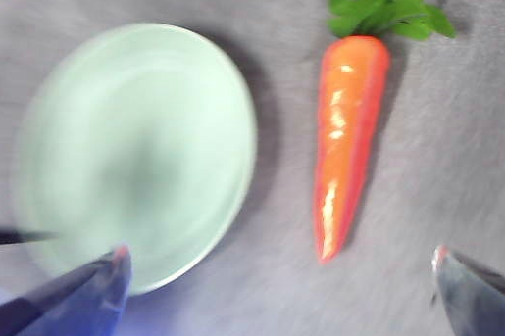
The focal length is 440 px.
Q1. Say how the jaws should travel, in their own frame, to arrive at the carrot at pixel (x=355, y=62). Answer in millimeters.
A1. right by 42, up by 38 and forward by 157

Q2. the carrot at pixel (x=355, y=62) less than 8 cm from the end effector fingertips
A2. no

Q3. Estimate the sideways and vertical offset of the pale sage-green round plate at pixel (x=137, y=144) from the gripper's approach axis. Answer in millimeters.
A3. left by 116 and down by 32

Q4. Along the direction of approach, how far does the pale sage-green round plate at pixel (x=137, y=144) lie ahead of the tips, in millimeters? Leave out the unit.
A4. 216

